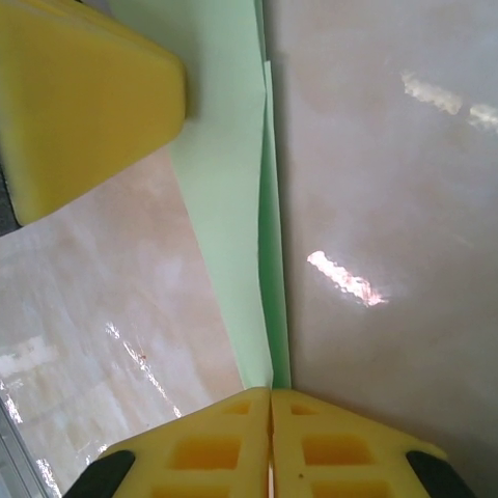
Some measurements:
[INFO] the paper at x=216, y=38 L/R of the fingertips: Left
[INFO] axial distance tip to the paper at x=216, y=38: 2.5 cm
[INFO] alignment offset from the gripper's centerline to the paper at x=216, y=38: Left: 1.2 cm; up: 7.6 cm
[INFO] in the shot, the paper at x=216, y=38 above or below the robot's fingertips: Above
